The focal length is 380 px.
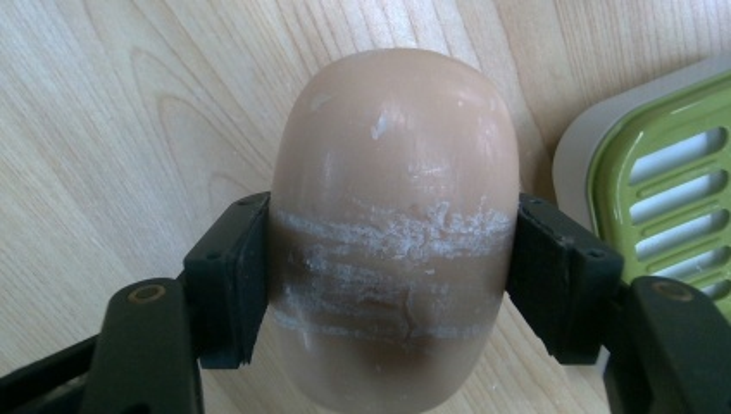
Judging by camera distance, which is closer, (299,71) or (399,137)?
(399,137)

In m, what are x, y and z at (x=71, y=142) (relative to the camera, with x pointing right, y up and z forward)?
(-0.096, 0.021, 0.122)

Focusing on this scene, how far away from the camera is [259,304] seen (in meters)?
0.078

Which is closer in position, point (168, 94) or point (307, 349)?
point (307, 349)

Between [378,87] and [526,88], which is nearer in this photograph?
[378,87]

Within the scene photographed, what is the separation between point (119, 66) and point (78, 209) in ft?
0.169

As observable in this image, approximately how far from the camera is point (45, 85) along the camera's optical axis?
116mm

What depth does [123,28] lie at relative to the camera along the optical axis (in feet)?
0.373

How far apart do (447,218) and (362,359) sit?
0.110 feet

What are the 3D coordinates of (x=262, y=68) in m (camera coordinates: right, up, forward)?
(-0.033, 0.045, 0.122)

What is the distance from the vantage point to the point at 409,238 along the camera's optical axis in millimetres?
68

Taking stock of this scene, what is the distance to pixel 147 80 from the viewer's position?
119 millimetres

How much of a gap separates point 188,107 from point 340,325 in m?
0.091

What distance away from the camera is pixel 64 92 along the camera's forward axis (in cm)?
11.7

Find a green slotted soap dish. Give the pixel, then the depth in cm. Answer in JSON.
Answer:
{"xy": [680, 173], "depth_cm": 14.2}

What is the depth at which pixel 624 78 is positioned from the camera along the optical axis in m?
0.136

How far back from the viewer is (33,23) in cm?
11.1

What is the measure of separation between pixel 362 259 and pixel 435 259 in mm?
13
